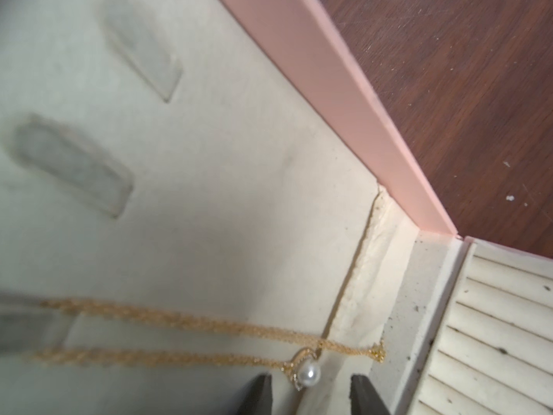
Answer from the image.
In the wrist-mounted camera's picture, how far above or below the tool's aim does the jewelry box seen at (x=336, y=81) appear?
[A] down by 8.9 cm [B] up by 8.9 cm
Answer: B
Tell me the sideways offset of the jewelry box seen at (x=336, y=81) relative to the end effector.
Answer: Right by 0.8 cm.
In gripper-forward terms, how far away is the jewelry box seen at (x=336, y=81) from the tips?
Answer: 1.7 cm.
